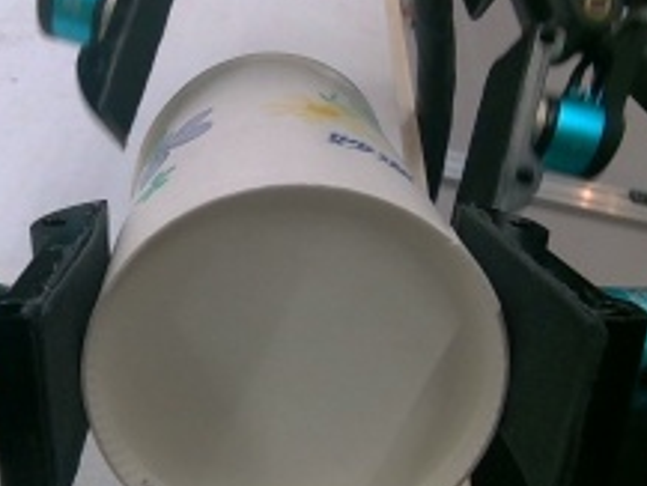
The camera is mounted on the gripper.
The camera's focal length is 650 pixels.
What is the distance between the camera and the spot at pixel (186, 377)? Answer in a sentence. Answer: The depth of the spot at pixel (186, 377) is 0.080 m.
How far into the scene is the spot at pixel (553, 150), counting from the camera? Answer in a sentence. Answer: The range from the camera to the spot at pixel (553, 150) is 0.137 m.
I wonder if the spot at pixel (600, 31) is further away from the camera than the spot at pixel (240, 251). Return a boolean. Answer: True
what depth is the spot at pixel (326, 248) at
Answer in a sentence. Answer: Relative to the camera, the spot at pixel (326, 248) sits at a depth of 0.078 m.
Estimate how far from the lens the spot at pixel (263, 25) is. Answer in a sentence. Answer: The spot at pixel (263, 25) has a depth from the camera of 0.385 m.
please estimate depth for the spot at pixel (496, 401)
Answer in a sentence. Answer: The z-distance from the camera to the spot at pixel (496, 401) is 0.086 m.
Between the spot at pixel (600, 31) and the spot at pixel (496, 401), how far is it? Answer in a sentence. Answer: Taking depth into account, the spot at pixel (496, 401) and the spot at pixel (600, 31) are 0.086 m apart.
